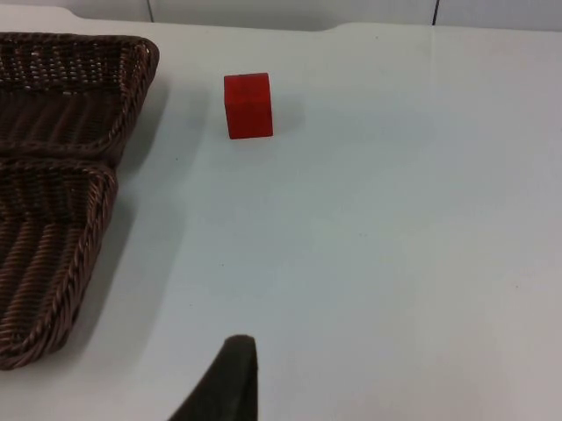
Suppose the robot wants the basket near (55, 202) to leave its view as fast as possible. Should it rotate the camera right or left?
Right.
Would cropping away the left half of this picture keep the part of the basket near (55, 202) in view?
No.
